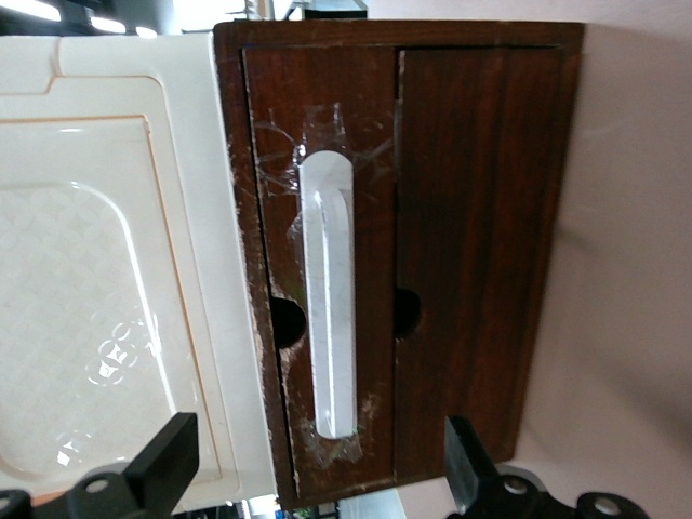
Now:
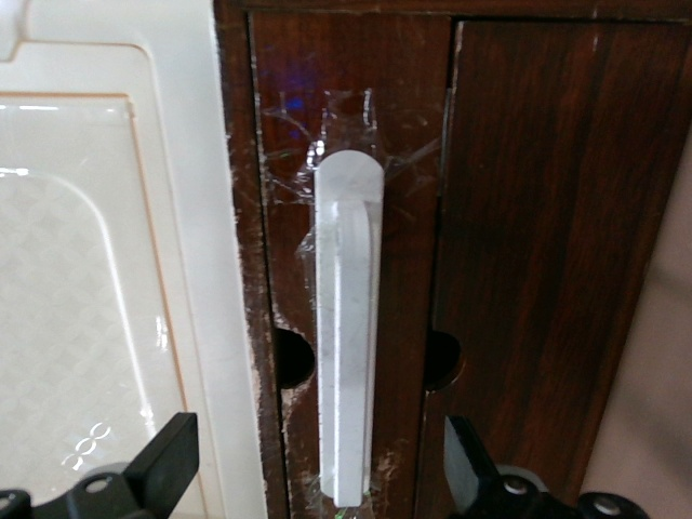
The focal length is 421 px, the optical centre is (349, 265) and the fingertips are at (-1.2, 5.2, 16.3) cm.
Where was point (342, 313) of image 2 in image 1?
[330, 275]
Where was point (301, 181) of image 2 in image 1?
[288, 176]
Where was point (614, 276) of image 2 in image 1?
[530, 235]
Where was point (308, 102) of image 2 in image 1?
[291, 115]
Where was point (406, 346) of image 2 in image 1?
[378, 303]
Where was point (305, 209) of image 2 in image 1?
[293, 198]
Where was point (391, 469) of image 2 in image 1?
[373, 410]
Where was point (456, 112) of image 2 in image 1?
[404, 118]
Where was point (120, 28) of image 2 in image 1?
[137, 63]
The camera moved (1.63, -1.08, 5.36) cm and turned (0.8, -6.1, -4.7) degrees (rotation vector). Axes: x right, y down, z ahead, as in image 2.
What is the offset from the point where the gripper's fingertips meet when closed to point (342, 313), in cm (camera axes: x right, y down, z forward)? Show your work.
In image 1: (330, 275)
Lens distortion: small
Corrected for the turn = (330, 275) rotated by (-0.8, 6.1, 4.7) degrees = (374, 281)
Parallax in x = 374 − 342 = 32 px
Pixels from centre = 374 − 349 = 25 px
Depth = (focal length × move right − pixels from centre × move ahead) / parallax = (421 × 1.63 − 25 × 5.36) / 32 = (686.23 − 134) / 32 = 552.23 / 32 = 17.3 cm
Right of the camera = (x − centre x) × depth / focal length = (342 − 349) × 17.3 / 421 = -0.3 cm
Down from the camera = (y − centre y) × depth / focal length = (313 − 265) × 17.3 / 421 = 2.0 cm
Offset = (right, down, depth) − fingertips = (-0.3, 2.0, 17.3) − (-1.2, 5.2, 16.3) = (0.9, -3.2, 1.0) cm
If I closed now, would that point be between the fingertips? no
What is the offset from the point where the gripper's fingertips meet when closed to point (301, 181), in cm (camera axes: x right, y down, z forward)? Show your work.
In image 1: (288, 176)
Lens distortion: small
Corrected for the turn = (288, 176) rotated by (-0.8, 6.1, 4.7) degrees = (340, 180)
Parallax in x = 340 − 301 = 39 px
Pixels from centre = 340 − 349 = -9 px
Depth = (focal length × move right − pixels from centre × move ahead) / parallax = (421 × 1.63 − (-9) × 5.36) / 39 = (686.23 − (-48.24)) / 39 = 734.47 / 39 = 18.8 cm
Right of the camera = (x − centre x) × depth / focal length = (301 − 349) × 18.8 / 421 = -2.1 cm
Down from the camera = (y − centre y) × depth / focal length = (181 − 265) × 18.8 / 421 = -3.8 cm
Offset = (right, down, depth) − fingertips = (-2.1, -3.8, 18.8) − (-1.2, 5.2, 16.3) = (-0.9, -9.0, 2.5) cm
If I closed now, would that point be between the fingertips? no
